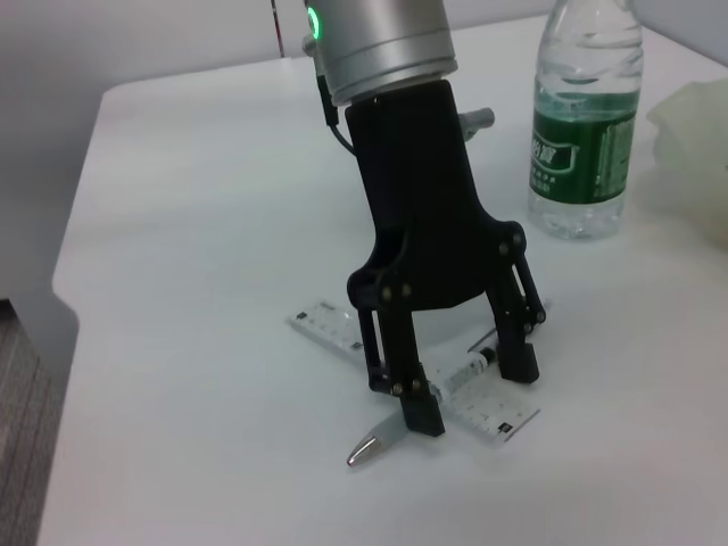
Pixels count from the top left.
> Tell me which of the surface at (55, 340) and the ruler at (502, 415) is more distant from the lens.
My answer is the surface at (55, 340).
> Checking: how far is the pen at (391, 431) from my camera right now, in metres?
It's roughly 0.320 m from the lens.
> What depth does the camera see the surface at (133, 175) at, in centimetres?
I'd estimate 58.7 cm.
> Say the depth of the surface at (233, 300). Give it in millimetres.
428 mm or so.
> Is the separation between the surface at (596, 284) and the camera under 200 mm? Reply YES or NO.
NO.
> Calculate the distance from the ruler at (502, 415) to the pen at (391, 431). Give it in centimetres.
It's about 5.4 cm.
